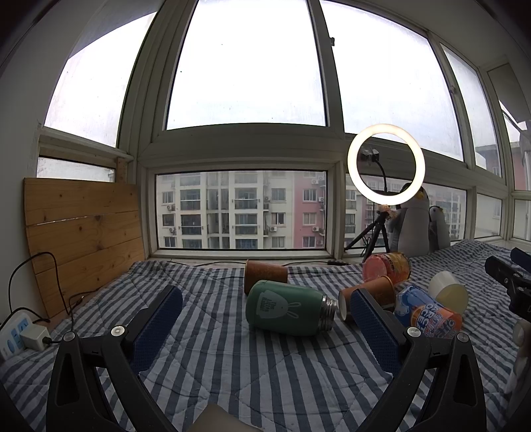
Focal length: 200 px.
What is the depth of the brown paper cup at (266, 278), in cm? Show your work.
Real size ≈ 8.5 cm
Edge pixels: (244, 277), (287, 279)
Apparent size = √((287 − 244)² + (279 − 277)²) = 43 px
Depth = focal length × real size / apparent size = 200 × 8.5 / 43 = 39.5 cm
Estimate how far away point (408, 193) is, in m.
0.510
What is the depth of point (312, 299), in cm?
26.0
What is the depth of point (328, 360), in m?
0.207
